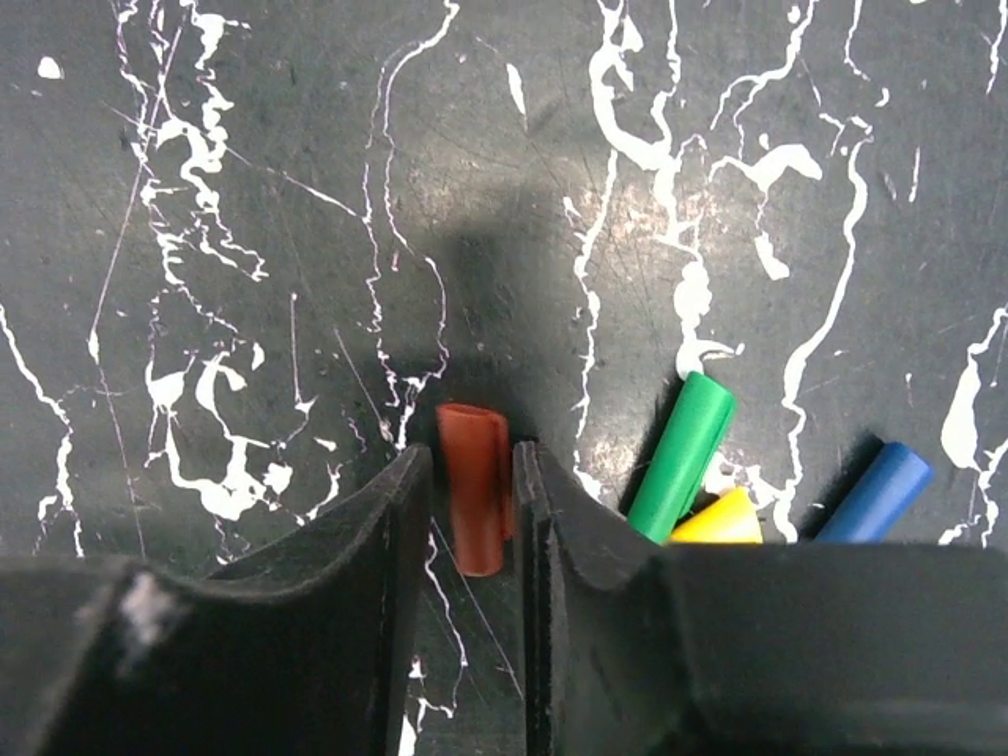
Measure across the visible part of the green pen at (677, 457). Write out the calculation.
Real size ~ 1.2 cm
Endpoints: (657, 448), (705, 470)
Size in the image = sqrt((705 - 657)**2 + (470 - 448)**2) = 53 px
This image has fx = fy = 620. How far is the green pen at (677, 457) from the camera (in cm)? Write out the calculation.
Depth = focal length * real size / size in the image = 620 * 1.2 / 53 = 14.0 cm
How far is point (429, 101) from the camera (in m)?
0.14
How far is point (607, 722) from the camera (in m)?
0.06
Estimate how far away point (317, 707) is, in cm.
6.2
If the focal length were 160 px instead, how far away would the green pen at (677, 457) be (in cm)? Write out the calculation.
Depth = focal length * real size / size in the image = 160 * 1.2 / 53 = 3.6 cm
